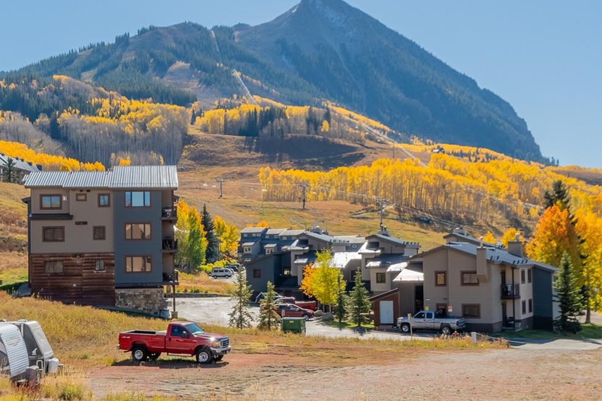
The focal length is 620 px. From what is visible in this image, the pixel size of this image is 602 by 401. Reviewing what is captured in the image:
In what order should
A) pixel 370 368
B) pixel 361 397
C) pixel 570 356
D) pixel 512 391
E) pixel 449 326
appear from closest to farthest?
pixel 361 397
pixel 512 391
pixel 370 368
pixel 570 356
pixel 449 326

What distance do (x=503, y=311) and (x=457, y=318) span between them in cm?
578

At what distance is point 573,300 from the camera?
2224 inches

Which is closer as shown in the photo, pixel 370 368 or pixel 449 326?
pixel 370 368

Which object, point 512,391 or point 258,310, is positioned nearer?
point 512,391

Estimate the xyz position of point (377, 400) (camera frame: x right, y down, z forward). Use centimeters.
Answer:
(247, 644, 1985)

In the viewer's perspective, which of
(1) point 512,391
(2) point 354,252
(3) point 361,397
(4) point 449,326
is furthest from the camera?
(2) point 354,252

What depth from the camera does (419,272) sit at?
57658 mm

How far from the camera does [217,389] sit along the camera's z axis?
20.7 metres

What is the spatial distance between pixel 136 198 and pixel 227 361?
29.6m

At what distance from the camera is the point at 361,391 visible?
72.5 feet

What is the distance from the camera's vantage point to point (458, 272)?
175 feet

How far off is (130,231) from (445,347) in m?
30.0

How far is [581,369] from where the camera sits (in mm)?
31550

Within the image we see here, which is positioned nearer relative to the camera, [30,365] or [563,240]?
[30,365]

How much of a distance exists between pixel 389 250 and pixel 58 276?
125ft

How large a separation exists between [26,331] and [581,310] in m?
52.4

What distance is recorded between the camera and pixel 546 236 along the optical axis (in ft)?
217

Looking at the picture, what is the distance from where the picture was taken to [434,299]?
178 feet

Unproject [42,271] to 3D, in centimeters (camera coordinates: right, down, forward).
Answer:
(-2294, 627, 5398)

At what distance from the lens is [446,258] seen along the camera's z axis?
54122 mm

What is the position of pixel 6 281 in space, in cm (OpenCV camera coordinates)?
(-2699, 746, 5547)

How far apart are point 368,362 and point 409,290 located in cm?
2600
